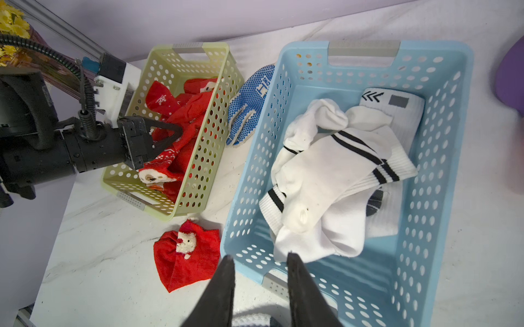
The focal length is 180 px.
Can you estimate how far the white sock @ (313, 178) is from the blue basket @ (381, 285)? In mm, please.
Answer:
156 millimetres
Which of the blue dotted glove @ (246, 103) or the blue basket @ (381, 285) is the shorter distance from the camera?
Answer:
The blue basket
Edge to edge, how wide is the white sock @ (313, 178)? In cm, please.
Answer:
6.8 centimetres
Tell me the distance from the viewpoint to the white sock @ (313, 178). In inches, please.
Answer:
8.8 inches
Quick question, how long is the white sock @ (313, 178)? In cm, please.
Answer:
15.5 centimetres
